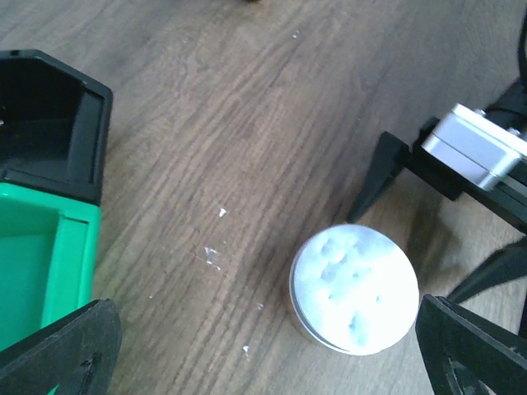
Prompt: lateral offset of the round grey lid from the gripper fingers? In inches, please.
Response: 2 in right or so.

Prompt: Moving forward 3 in along where it's aimed, does the hand stay short of the round grey lid? Write 1 for yes and 0 for no.
Response: 1

